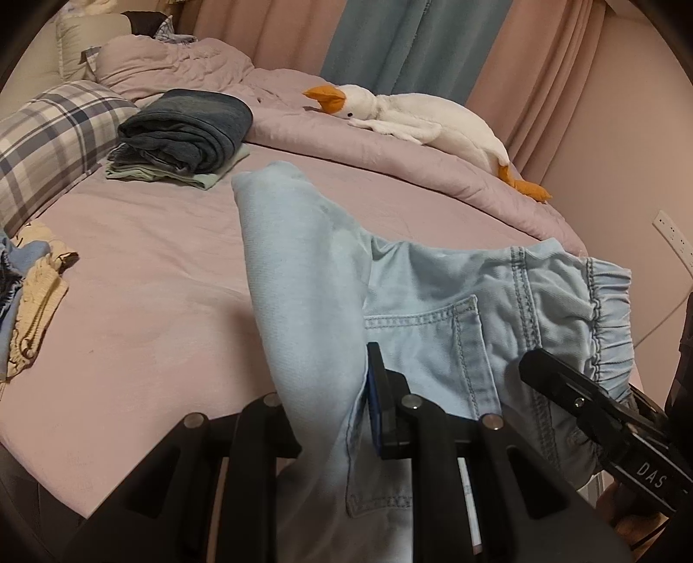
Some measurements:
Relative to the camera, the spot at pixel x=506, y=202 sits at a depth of 63.5 cm.
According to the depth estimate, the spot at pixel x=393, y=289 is 14.7 cm from the camera.
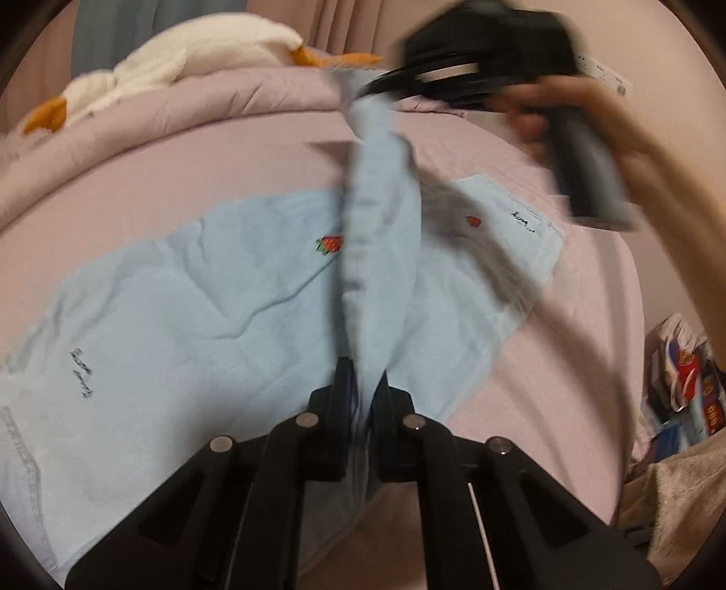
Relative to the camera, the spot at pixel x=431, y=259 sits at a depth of 20.9 cm.
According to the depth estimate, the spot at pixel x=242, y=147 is 34.0 cm from the camera.
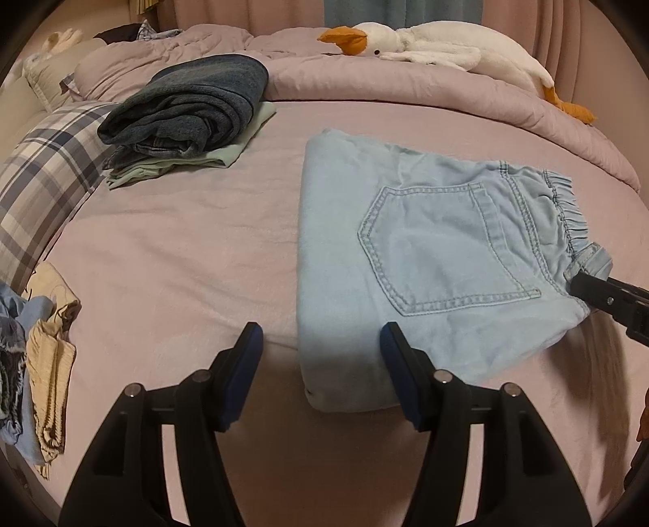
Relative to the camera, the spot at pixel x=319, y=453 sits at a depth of 9.8 cm.
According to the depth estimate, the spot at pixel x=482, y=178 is 17.0 cm from the camera.
